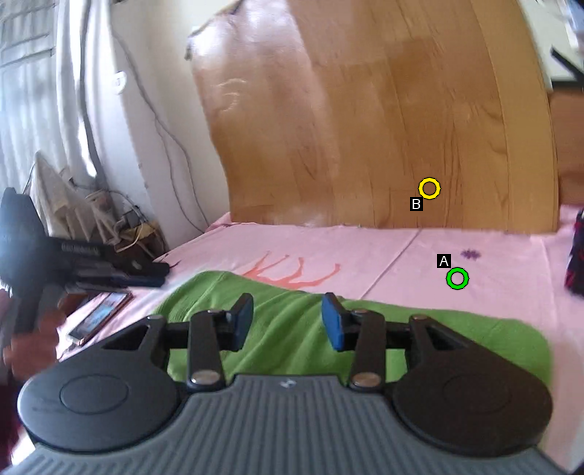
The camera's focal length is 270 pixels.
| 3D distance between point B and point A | 201 mm |
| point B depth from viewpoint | 437 mm |
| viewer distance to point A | 305 mm |
